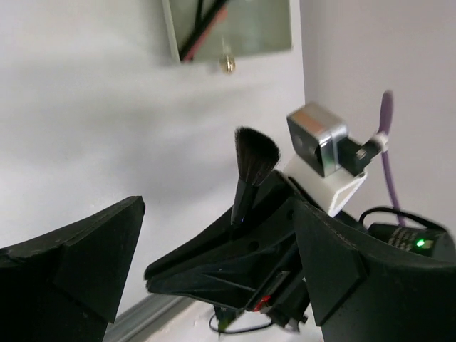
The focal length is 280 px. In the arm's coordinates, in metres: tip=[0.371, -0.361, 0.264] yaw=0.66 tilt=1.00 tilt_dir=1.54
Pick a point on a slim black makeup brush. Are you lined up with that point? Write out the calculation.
Slim black makeup brush: pixel (258, 153)
Spot straight below the gripper: (73, 159)
Gap right in the picture ≈ 0.030 m
Gap up in the picture ≈ 0.026 m
Picture right, in the arm's axes = (cos(yaw), sin(yaw)) = (cos(0.66), sin(0.66)) = (0.790, 0.613)
Picture up, in the arm's axes = (-sin(yaw), cos(yaw)) = (-0.613, 0.790)
Move = gap right × picture right + gap up × picture up = 0.030 × (0.790, 0.613) + 0.026 × (-0.613, 0.790) = (0.008, 0.039) m
Target = tip + move = (0.371, -0.361) + (0.008, 0.039) = (0.379, -0.322) m
Distance to move = √(0.008² + 0.039²) = 0.040 m
Lined up (within 0.02 m)? 0.040 ≥ 0.02, so no
